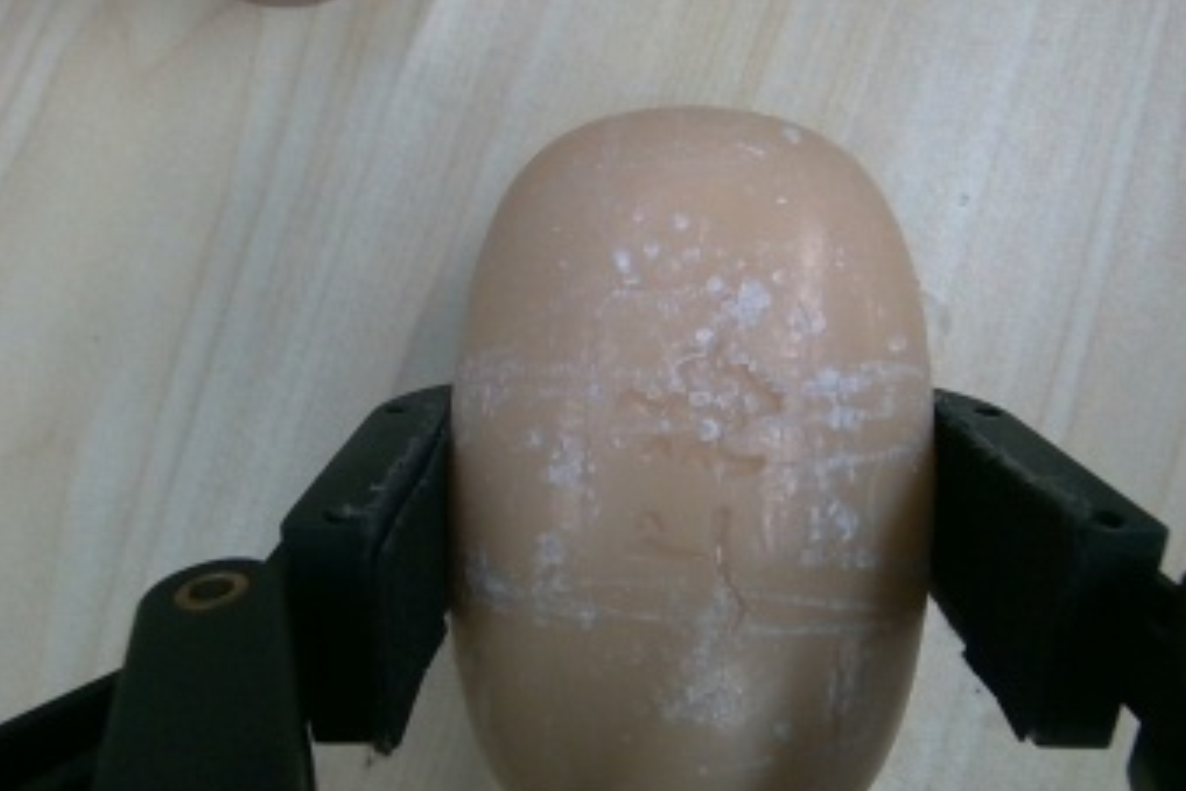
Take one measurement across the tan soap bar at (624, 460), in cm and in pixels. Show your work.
Physical span ≈ 5.2 cm
Opposite edges: (456, 460), (932, 460)
Span in the image = 932 - 456 = 476 px
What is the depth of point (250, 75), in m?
0.128
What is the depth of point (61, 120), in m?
0.127
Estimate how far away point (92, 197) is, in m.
0.127
